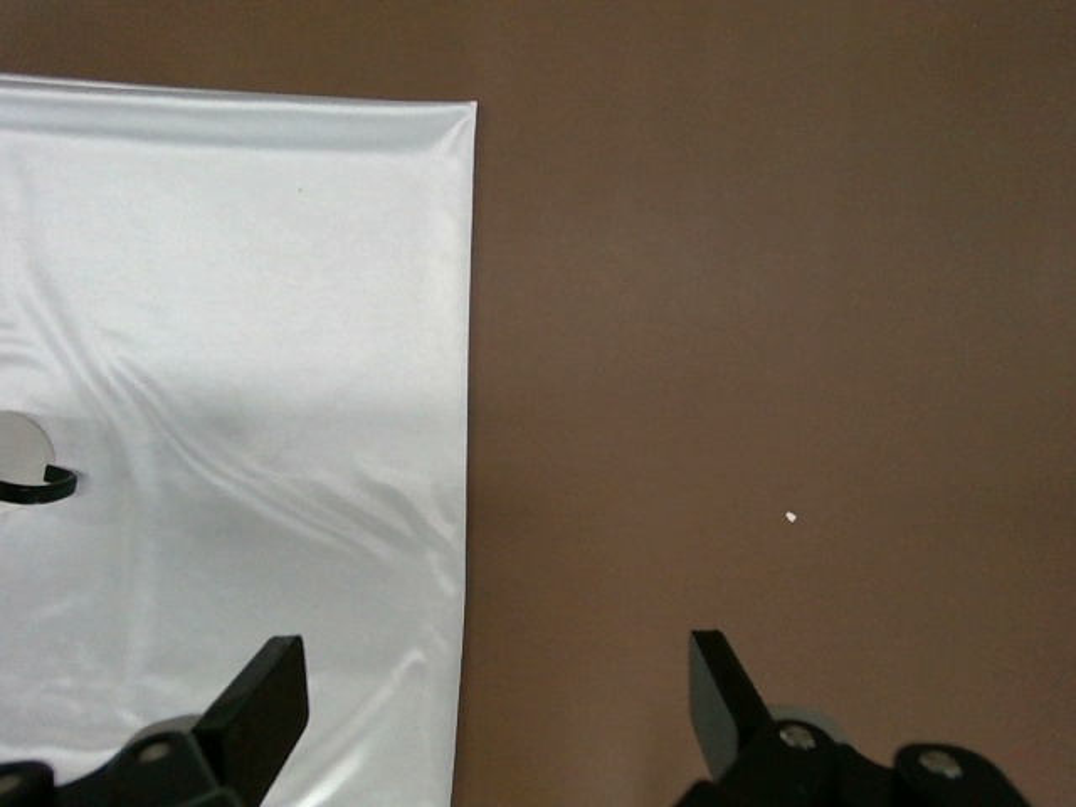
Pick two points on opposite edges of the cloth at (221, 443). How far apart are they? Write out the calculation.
Real size ≈ 36.4 cm
Endpoints: (52, 439), (464, 449)
Size in pixels = √((464 − 52)² + (449 − 439)²) = 412 px
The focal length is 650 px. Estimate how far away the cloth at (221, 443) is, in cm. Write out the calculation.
Distance = focal length × real size / size in pixels = 650 × 36.4 / 412 = 57.4 cm
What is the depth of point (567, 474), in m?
0.590
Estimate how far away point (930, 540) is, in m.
0.607
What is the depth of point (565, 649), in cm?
60.7
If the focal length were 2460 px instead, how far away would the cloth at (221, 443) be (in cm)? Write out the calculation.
Distance = focal length × real size / size in pixels = 2460 × 36.4 / 412 = 217.3 cm
